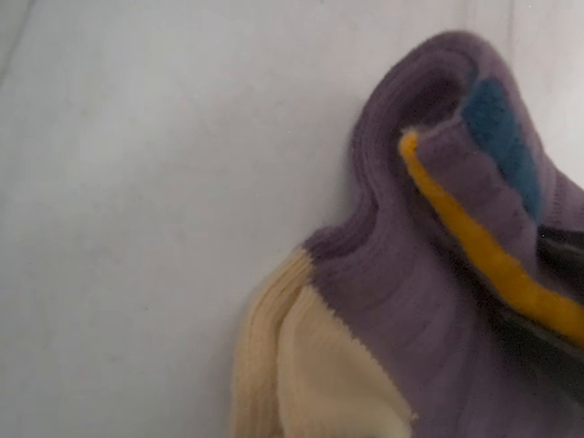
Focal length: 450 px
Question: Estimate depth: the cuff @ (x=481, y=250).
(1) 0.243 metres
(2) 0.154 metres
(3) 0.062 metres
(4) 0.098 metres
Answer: 4

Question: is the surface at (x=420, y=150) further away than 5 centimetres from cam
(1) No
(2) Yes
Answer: 2

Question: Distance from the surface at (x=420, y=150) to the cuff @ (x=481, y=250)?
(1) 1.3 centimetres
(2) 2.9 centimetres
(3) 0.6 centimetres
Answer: 2

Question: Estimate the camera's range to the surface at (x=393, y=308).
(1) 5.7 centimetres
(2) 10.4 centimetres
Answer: 2

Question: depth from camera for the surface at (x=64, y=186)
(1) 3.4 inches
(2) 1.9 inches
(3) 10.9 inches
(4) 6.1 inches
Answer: 1

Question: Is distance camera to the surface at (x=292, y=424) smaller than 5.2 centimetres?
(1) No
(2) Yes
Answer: 1

